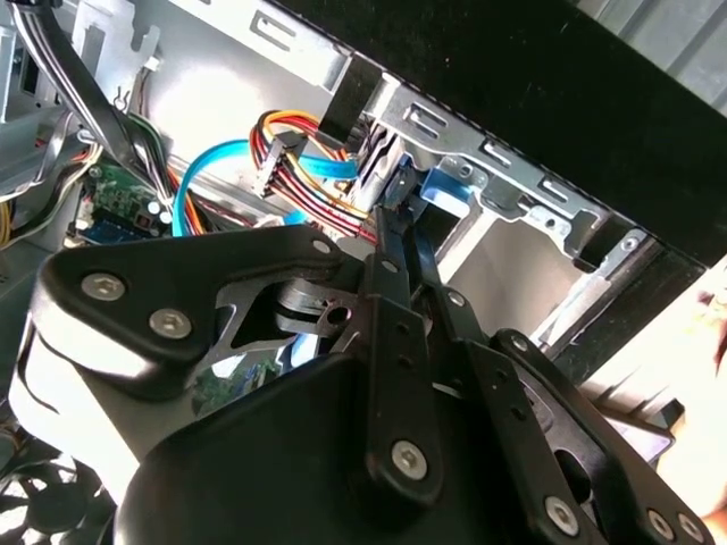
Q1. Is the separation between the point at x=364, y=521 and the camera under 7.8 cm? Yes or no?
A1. Yes

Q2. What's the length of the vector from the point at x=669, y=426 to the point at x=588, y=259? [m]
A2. Around 0.393 m

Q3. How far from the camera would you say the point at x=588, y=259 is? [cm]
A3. Around 14.6 cm

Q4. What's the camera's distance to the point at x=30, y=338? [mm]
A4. Around 75 mm

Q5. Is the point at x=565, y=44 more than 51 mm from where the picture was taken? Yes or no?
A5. Yes

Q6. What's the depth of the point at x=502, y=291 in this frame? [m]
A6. Around 0.242 m

